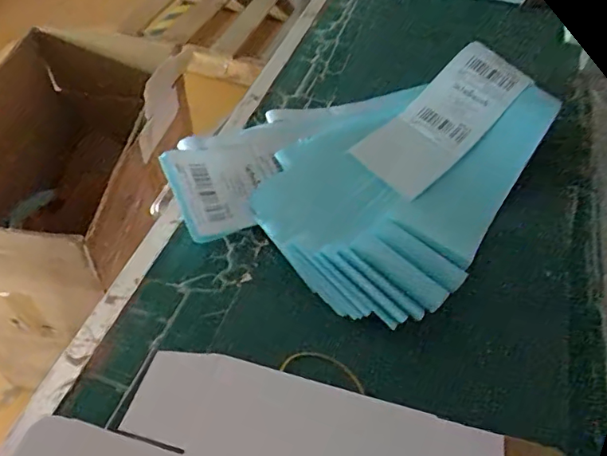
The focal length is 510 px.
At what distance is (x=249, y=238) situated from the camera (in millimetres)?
443

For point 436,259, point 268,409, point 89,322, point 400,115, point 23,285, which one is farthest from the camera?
point 23,285

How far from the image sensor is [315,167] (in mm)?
494

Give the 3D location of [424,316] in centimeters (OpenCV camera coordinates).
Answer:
(9.3, 6.8, 39.5)

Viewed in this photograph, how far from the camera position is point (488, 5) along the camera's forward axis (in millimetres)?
796

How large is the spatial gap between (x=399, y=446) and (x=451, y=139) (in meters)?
0.32

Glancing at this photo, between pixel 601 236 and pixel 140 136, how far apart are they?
2.215 ft

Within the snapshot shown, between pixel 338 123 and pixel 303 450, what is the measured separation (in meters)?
0.33

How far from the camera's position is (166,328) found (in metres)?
0.39

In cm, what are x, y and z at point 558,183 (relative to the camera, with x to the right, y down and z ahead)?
(25.4, -4.4, 51.3)

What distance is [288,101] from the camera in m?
0.58

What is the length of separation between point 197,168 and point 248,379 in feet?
0.62

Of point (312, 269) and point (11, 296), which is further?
point (11, 296)

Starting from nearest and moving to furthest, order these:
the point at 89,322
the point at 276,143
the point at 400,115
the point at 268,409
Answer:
the point at 268,409, the point at 89,322, the point at 276,143, the point at 400,115

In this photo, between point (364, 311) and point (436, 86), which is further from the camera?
point (436, 86)

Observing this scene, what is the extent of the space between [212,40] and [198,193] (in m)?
1.86

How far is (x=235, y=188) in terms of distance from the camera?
0.46 metres

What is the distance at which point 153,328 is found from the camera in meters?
0.39

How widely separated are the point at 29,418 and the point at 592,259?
466 mm

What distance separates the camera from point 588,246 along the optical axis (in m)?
0.47

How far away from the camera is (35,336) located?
0.89 m

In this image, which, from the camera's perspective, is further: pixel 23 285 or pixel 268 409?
pixel 23 285

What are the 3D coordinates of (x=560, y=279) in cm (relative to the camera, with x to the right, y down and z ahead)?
(22.3, 4.5, 44.7)
